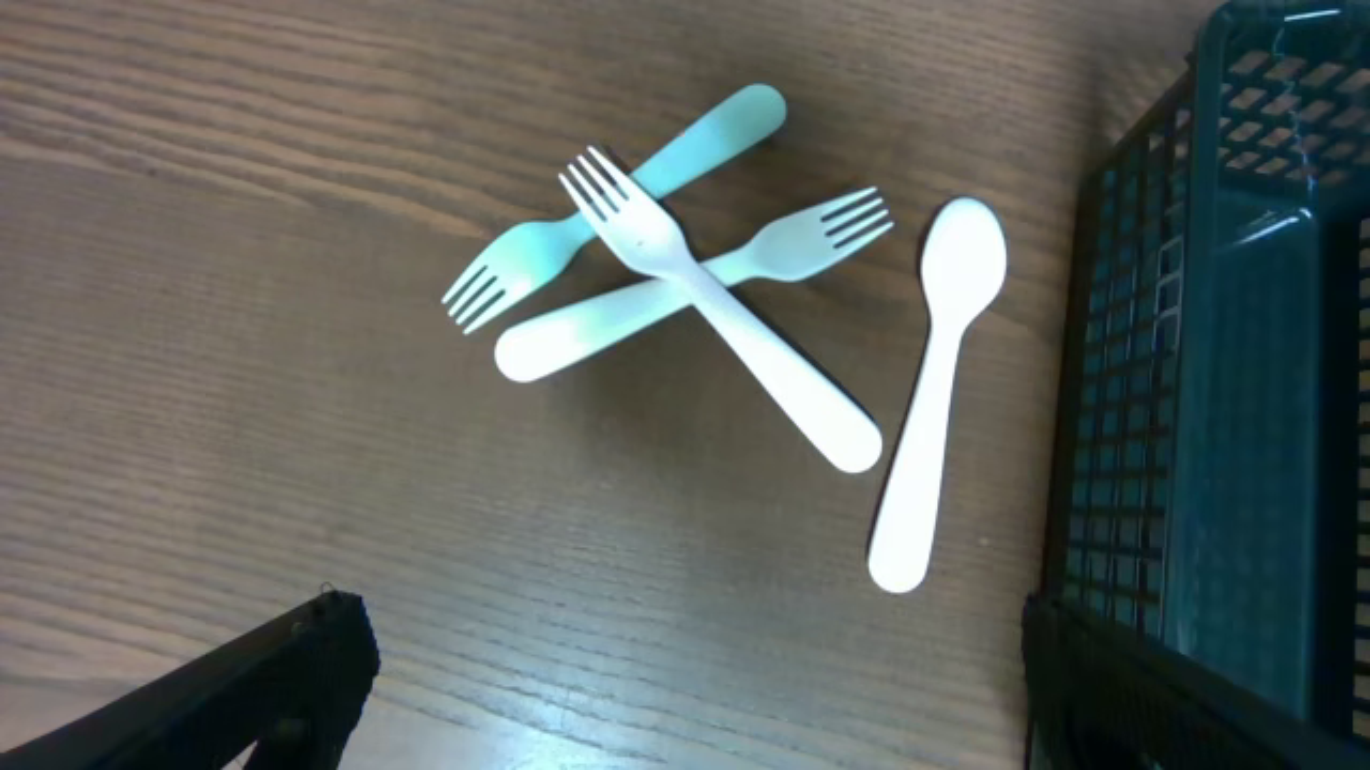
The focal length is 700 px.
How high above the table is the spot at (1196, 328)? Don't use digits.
Eighty-two millimetres
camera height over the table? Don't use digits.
Two hundred sixty-seven millimetres
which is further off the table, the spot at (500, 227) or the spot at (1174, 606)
The spot at (1174, 606)
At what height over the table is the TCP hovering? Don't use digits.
One hundred sixty-seven millimetres
